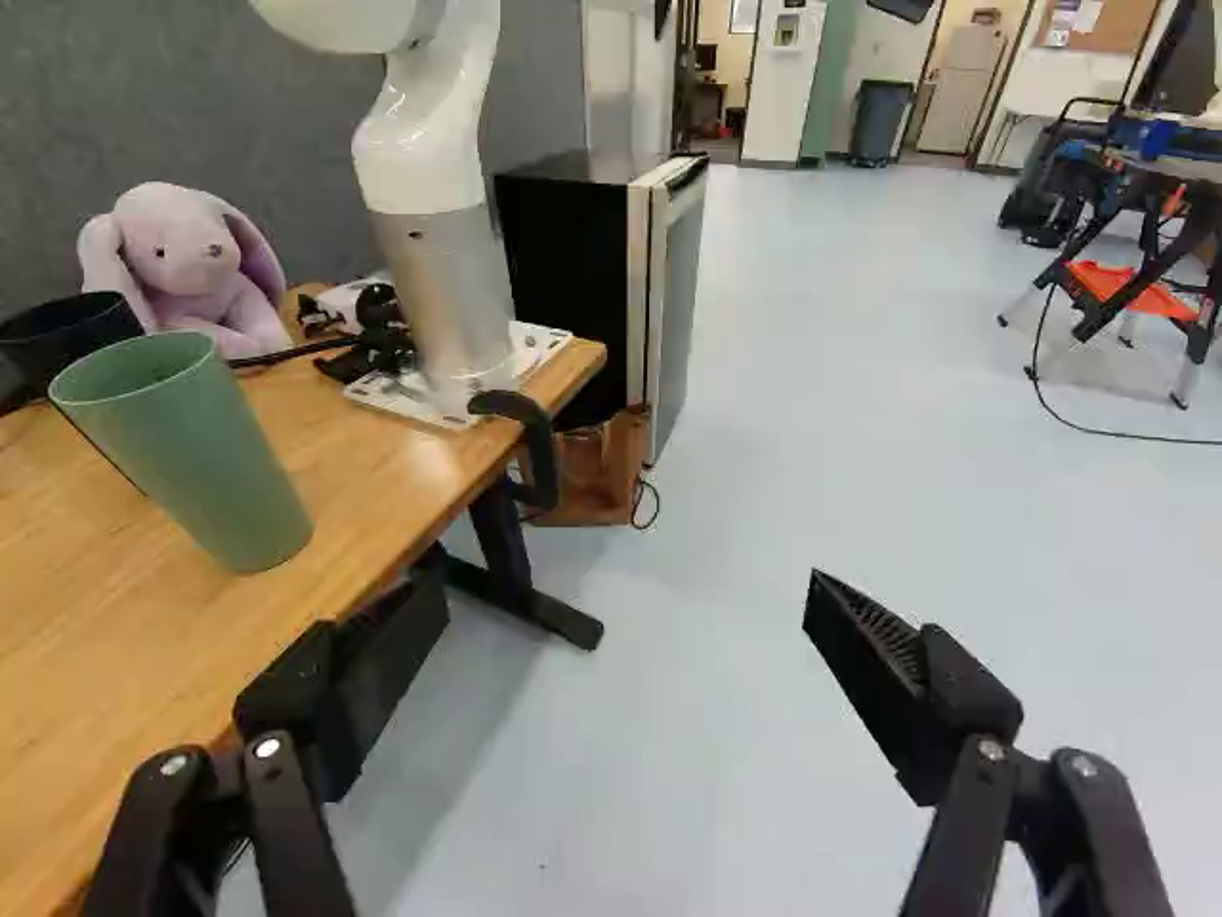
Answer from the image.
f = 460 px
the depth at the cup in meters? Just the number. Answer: 0.281
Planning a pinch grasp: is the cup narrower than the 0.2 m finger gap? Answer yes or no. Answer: Yes.
